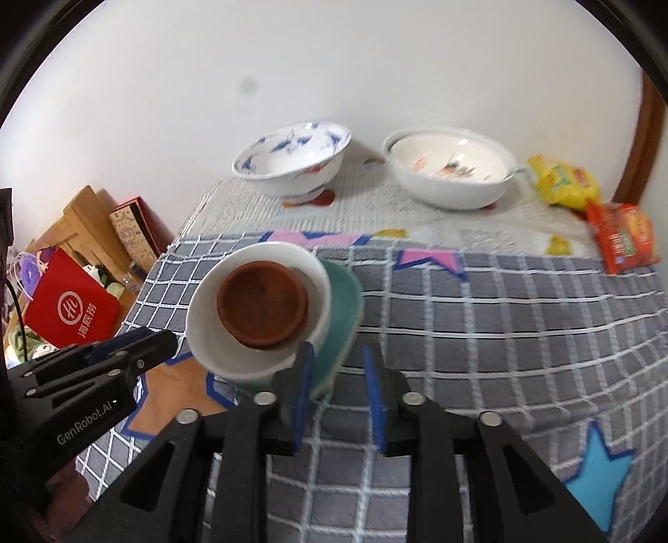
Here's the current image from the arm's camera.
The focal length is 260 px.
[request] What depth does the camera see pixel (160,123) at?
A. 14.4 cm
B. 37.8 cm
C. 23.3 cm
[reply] B
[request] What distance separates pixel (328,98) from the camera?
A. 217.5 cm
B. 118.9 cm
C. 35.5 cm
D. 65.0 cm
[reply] C
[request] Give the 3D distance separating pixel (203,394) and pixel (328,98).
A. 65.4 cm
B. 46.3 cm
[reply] B
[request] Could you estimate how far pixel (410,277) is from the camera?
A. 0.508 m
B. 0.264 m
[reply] B
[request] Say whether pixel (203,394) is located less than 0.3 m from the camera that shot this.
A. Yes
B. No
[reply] A
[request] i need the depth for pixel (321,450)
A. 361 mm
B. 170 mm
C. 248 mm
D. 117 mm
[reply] B
